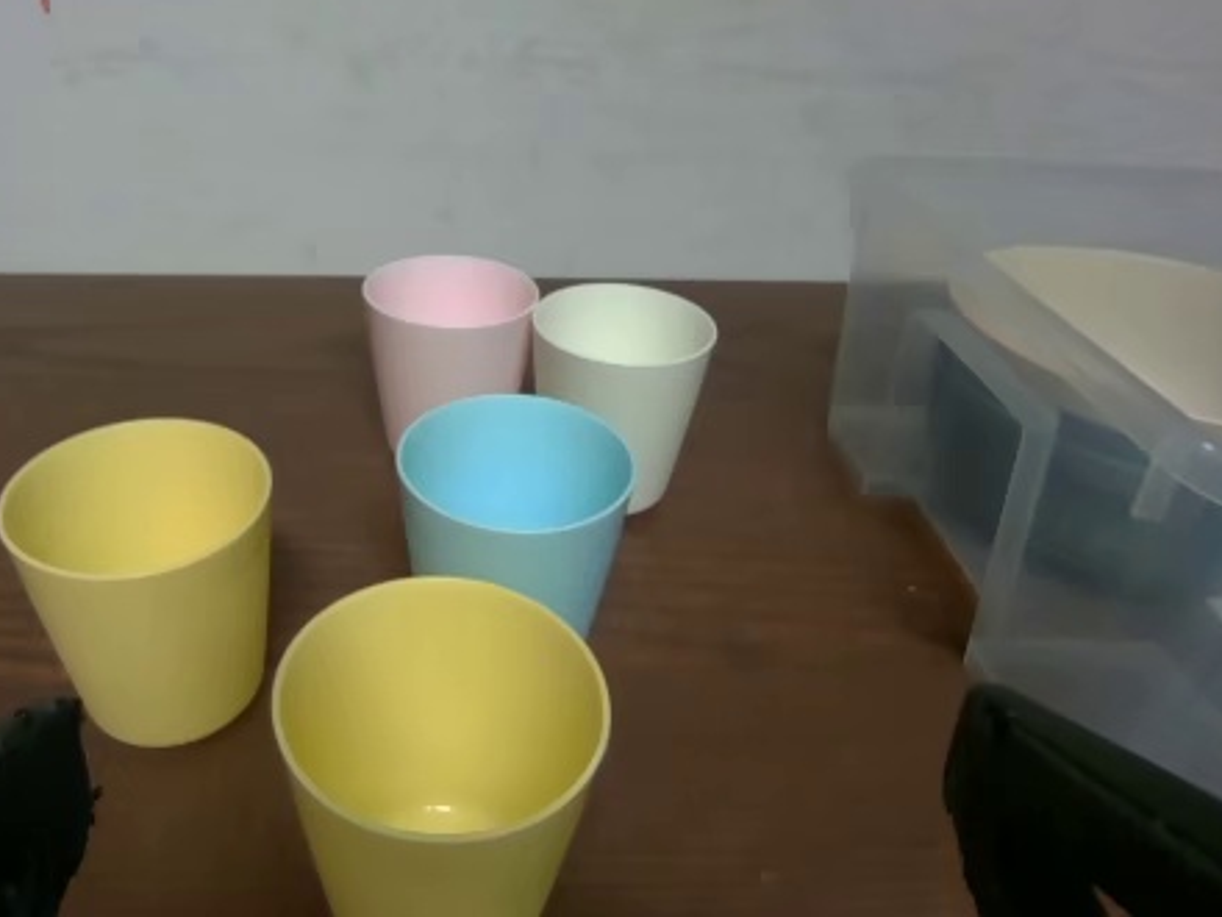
(1) If this photo were turned upside down, would the yellow cup seen at (134, 523) show up to the left or right of the blue cup seen at (515, 468)?
[1] left
[2] right
Solution: [2]
(2) If this photo were rotated a full 360 degrees, would the blue cup seen at (515, 468) end up to the left or right of the yellow cup seen at (134, 523)?
[1] right
[2] left
Solution: [1]
